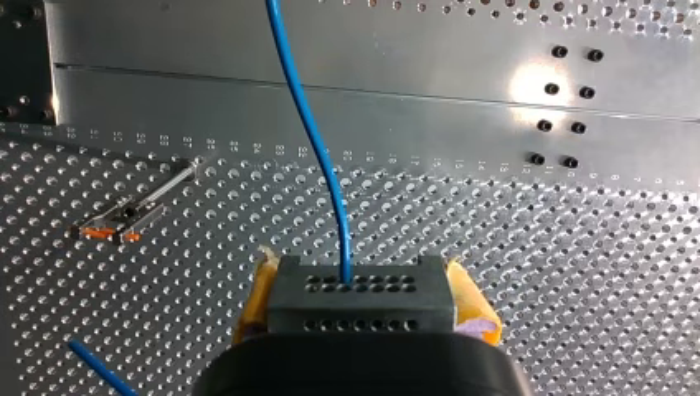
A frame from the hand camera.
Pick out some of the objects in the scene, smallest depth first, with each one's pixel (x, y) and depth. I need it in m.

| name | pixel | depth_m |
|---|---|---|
| metal clamp | [126, 220] | 0.319 |
| black metal plate | [25, 68] | 0.408 |
| black screw | [5, 113] | 0.417 |

